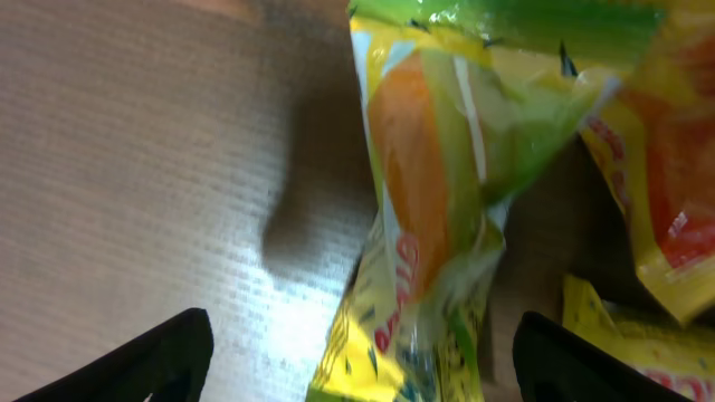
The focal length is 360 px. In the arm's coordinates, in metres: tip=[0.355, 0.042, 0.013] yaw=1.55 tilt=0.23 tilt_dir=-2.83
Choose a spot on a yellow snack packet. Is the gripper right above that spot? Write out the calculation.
Yellow snack packet: at (666, 351)
Going straight down, the gripper lands at: (356, 329)
Gap right in the picture ≈ 0.079 m
Gap up in the picture ≈ -0.002 m
Picture right, in the arm's axes = (cos(yaw), sin(yaw)) = (cos(1.55), sin(1.55)) = (0.021, 1.000)
Picture up, in the arm's axes = (-sin(yaw), cos(yaw)) = (-1.000, 0.021)
Move = gap right × picture right + gap up × picture up = 0.079 × (0.021, 1.000) + (-0.002) × (-1.000, 0.021) = (0.004, 0.079) m
New position = tip + move = (0.355, 0.042) + (0.004, 0.079) = (0.359, 0.121) m
Length of the move = √(0.004² + 0.079²) = 0.079 m
Lined up (within 0.02 m)? 0.079 ≥ 0.02, so no
